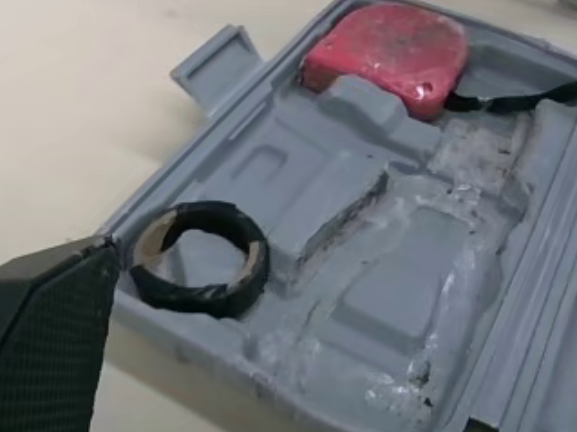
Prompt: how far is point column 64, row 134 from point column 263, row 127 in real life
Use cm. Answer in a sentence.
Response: The 3D distance between point column 263, row 127 and point column 64, row 134 comes to 7.8 centimetres.

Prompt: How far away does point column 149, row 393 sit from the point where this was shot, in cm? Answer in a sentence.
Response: The range from the camera to point column 149, row 393 is 20.2 centimetres.

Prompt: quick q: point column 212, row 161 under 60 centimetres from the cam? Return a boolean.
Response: true

